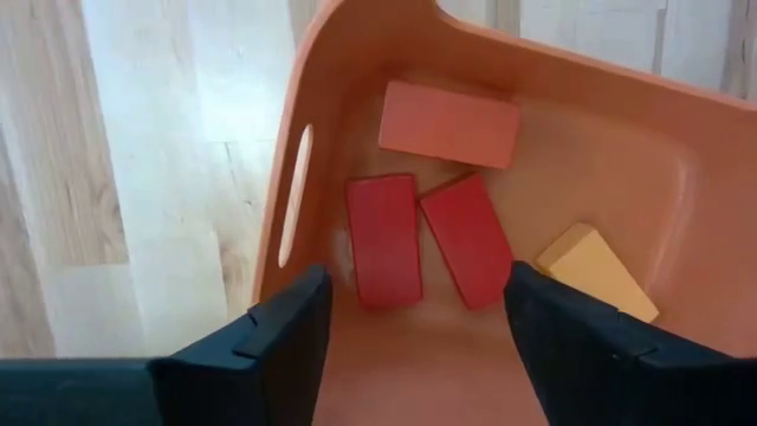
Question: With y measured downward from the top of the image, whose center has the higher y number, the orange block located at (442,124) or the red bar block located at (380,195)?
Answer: the red bar block

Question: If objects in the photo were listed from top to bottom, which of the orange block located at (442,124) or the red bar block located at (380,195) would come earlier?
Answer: the orange block

